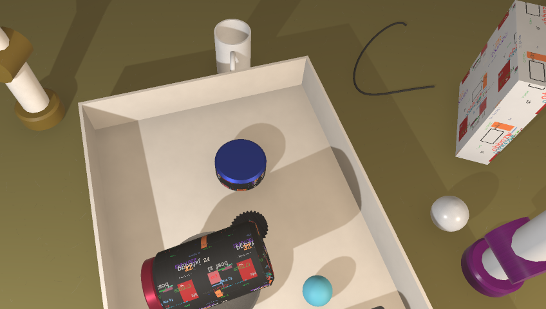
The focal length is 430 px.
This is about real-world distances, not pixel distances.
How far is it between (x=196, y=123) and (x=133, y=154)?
12.1cm

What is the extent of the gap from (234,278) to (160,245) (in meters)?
0.197

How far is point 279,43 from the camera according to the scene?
88.9cm

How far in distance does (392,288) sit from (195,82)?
45.9 centimetres

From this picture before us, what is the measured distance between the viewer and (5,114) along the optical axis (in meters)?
0.758

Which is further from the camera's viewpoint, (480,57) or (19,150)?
(480,57)

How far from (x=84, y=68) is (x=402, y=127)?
617mm

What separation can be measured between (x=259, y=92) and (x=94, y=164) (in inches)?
12.61

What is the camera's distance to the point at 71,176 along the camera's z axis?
0.703 metres

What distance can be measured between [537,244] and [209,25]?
711 millimetres

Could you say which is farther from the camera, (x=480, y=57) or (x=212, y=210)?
(x=480, y=57)

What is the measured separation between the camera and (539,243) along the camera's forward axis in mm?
514

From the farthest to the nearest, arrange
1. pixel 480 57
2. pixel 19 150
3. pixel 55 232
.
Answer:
pixel 480 57 → pixel 19 150 → pixel 55 232

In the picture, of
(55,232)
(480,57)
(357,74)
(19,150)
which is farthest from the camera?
(357,74)

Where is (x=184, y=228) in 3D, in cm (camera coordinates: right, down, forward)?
(-13.8, 11.5, 66.5)

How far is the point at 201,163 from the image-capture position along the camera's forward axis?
72.6 centimetres

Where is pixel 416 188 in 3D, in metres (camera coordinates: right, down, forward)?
(0.246, 0.058, 0.729)

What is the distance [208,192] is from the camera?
70.0cm

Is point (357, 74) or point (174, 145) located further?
point (357, 74)

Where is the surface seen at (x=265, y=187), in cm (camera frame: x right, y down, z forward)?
(-1.2, 5.4, 71.1)

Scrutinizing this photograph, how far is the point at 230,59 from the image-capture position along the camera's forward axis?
29.34 inches

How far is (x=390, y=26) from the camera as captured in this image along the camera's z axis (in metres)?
0.931

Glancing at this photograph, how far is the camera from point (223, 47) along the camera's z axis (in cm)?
75.1
